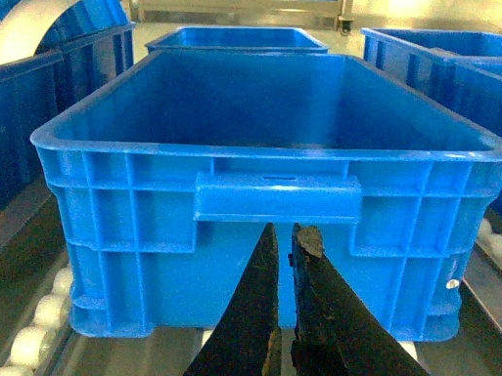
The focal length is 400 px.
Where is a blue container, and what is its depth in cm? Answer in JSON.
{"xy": [169, 175], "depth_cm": 24.8}
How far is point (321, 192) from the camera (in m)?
0.238
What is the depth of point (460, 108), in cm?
59.0
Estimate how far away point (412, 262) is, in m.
0.281
